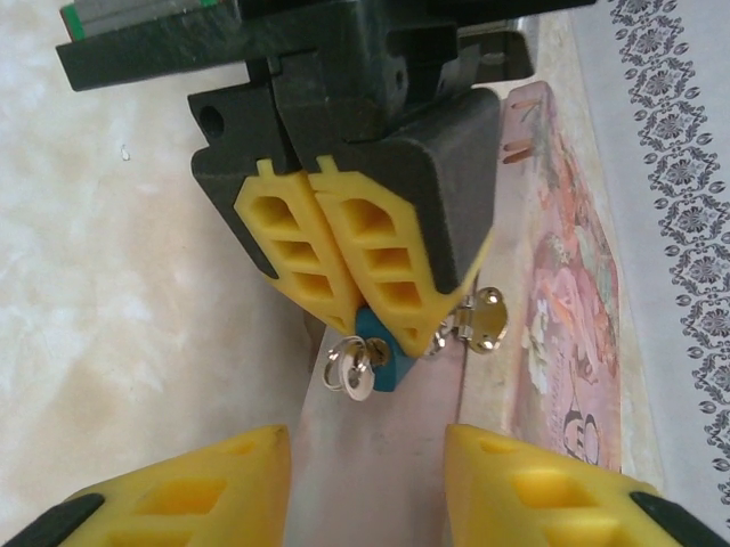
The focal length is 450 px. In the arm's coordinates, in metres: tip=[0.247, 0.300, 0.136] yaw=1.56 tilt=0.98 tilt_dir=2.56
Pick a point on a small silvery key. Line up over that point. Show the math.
Small silvery key: pixel (356, 374)
Where the gripper would land: (177, 438)
Error right in the picture ≈ 0.011 m
Error up in the picture ≈ 0.017 m
Picture right, in the arm's axes = (cos(yaw), sin(yaw)) = (cos(1.56), sin(1.56)) = (0.011, 1.000)
Picture up, in the arm's axes = (-sin(yaw), cos(yaw)) = (-1.000, 0.011)
Move = error right · picture right + error up · picture up = 0.011 · (0.011, 1.000) + 0.017 · (-1.000, 0.011) = (-0.017, 0.011) m
Target = tip + move = (0.247, 0.300) + (-0.017, 0.011) = (0.230, 0.311) m
Distance to move = √((-0.017)² + 0.011²) = 0.02025 m
Lined up before moving (within 0.02 m)? 0.02025 ≥ 0.02, so no
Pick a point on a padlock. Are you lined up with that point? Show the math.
Padlock: pixel (382, 353)
Where the gripper would land: (177, 438)
Error right in the picture ≈ 0.017 m
Error up in the picture ≈ 0.022 m
Picture right, in the arm's axes = (cos(yaw), sin(yaw)) = (cos(1.56), sin(1.56)) = (0.011, 1.000)
Picture up, in the arm's axes = (-sin(yaw), cos(yaw)) = (-1.000, 0.011)
Move = error right · picture right + error up · picture up = 0.017 · (0.011, 1.000) + 0.022 · (-1.000, 0.011) = (-0.022, 0.017) m
Target = tip + move = (0.247, 0.300) + (-0.022, 0.017) = (0.225, 0.317) m
Distance to move = √((-0.022)² + 0.017²) = 0.028 m
Lined up (within 0.02 m)? 0.028 ≥ 0.02, so no
